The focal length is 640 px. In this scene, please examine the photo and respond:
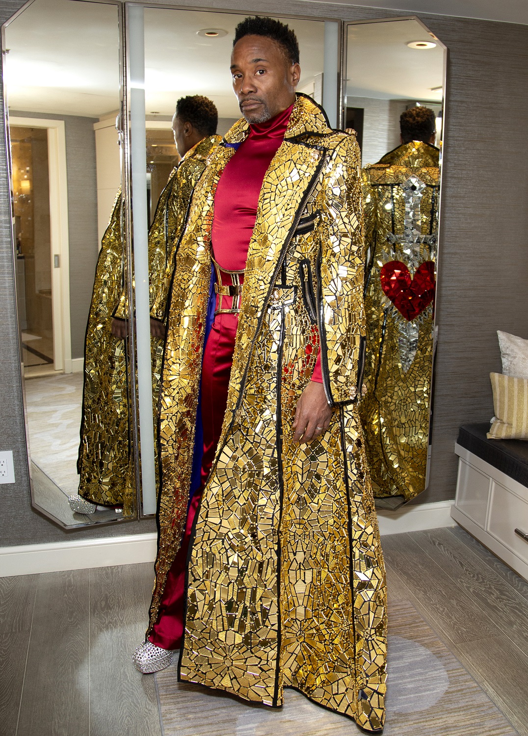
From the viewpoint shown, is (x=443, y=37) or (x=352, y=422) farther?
(x=443, y=37)

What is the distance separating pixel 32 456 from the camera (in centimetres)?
231

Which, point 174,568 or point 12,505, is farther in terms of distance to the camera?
point 12,505

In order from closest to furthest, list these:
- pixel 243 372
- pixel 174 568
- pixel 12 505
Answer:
pixel 243 372 → pixel 174 568 → pixel 12 505

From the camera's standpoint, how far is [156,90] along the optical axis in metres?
2.14

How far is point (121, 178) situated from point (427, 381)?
1.37 meters

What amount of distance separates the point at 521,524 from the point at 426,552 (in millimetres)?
425

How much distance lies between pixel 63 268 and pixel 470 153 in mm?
1626

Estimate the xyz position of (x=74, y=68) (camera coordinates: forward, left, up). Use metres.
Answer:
(2.08, 0.61, 0.97)

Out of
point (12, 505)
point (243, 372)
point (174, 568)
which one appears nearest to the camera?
point (243, 372)

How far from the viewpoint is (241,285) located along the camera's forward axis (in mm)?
1746

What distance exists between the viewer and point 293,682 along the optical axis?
189cm

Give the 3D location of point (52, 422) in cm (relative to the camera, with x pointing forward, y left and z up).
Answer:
(228, 75, -19)

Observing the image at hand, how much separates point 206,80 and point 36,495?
62.1 inches

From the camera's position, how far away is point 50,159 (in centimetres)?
212

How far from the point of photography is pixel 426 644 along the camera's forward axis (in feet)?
6.89

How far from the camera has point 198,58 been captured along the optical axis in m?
2.14

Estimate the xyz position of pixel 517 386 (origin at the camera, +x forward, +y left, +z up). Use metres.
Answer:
(2.58, -1.02, -0.07)

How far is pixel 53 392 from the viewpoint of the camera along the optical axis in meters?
2.26

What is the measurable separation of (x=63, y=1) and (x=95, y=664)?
2083 mm

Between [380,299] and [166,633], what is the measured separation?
139cm

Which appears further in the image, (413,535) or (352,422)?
(413,535)

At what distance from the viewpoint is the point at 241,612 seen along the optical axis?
5.54 ft
